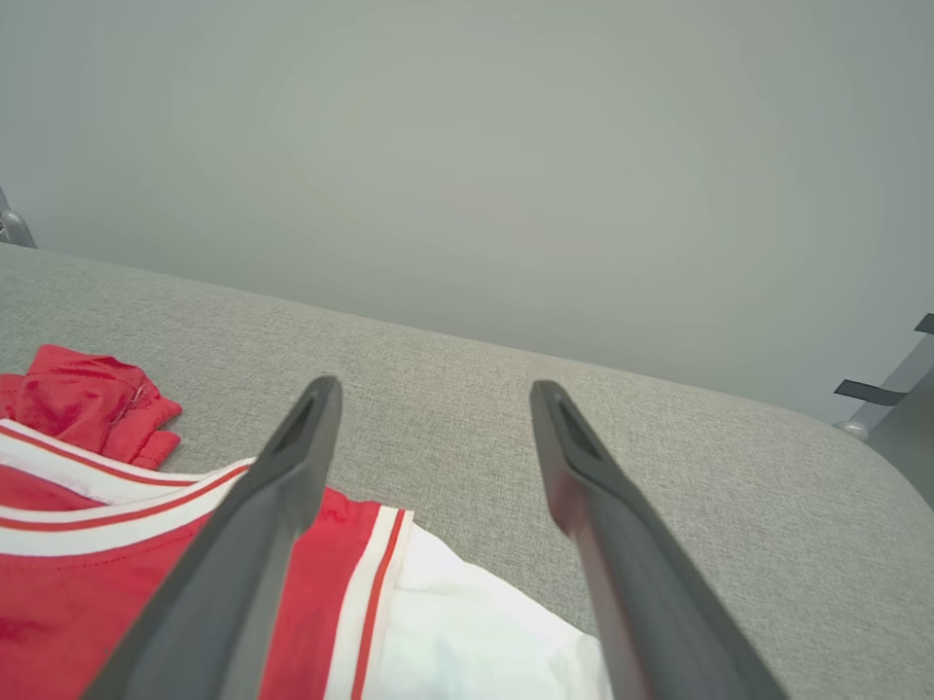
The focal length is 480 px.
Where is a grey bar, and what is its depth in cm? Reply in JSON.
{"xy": [853, 390], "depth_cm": 49.3}
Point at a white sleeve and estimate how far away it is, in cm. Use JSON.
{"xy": [478, 645], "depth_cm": 19.1}
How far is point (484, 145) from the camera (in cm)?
45.5
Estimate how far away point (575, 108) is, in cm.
41.3
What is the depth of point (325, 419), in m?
0.10
